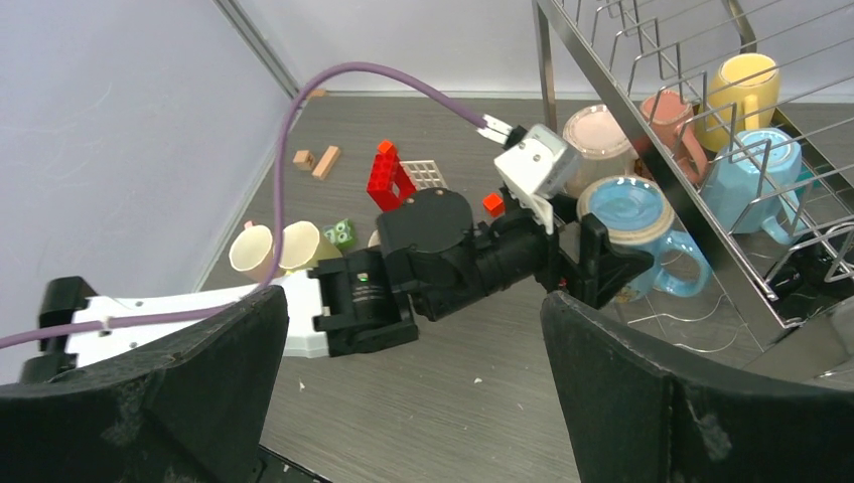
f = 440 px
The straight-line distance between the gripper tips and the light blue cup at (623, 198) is 0.33 m.
